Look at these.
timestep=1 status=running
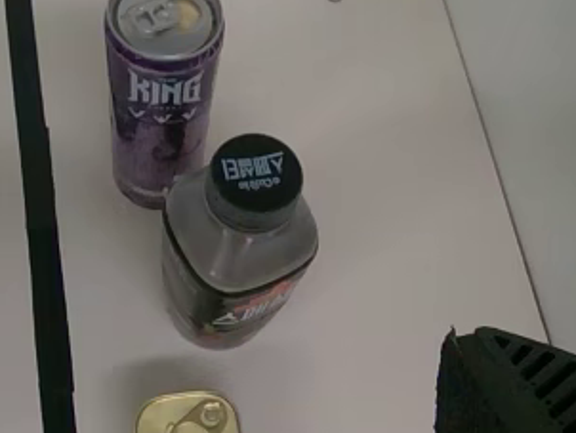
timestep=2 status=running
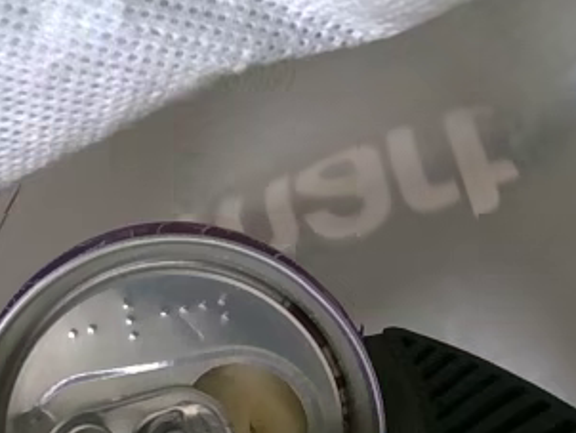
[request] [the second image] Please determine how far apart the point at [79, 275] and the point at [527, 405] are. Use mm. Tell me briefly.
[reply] Looks like 59 mm.
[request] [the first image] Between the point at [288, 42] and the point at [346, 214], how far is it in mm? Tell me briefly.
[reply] Roughly 140 mm.
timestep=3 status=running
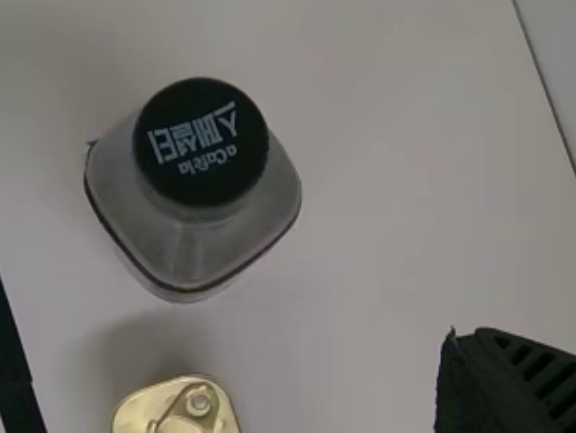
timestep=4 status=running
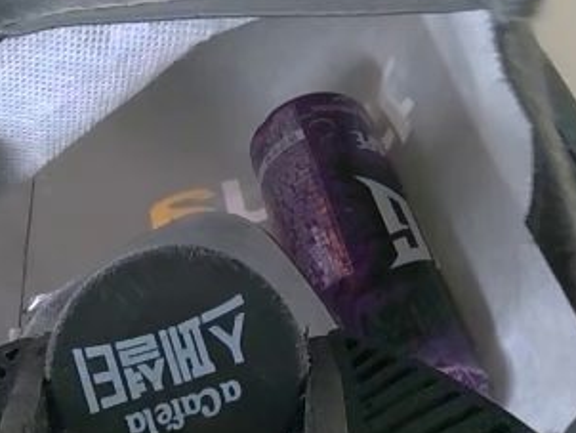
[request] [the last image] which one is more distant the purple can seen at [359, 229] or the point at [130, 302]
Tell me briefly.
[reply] My answer is the purple can seen at [359, 229].
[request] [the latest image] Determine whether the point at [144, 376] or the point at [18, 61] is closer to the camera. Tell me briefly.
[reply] The nearer one is the point at [144, 376].
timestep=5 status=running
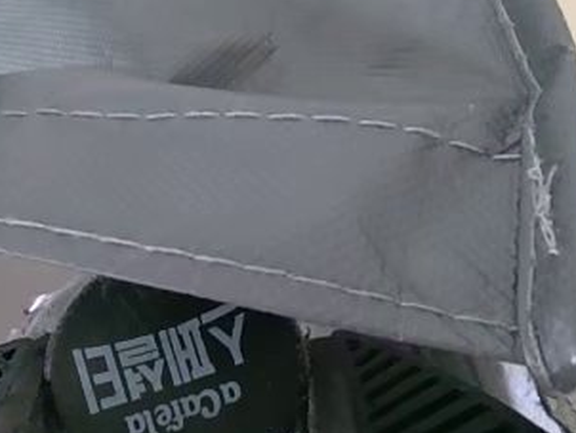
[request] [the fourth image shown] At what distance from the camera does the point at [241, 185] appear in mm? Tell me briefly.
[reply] Roughly 370 mm.
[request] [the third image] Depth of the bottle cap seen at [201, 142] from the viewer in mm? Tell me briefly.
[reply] About 216 mm from the camera.
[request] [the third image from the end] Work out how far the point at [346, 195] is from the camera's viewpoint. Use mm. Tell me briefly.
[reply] The depth is 393 mm.
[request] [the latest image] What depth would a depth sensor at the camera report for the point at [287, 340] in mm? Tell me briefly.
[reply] 108 mm or so.
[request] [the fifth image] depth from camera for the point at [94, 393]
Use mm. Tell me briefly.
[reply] It's about 104 mm away.
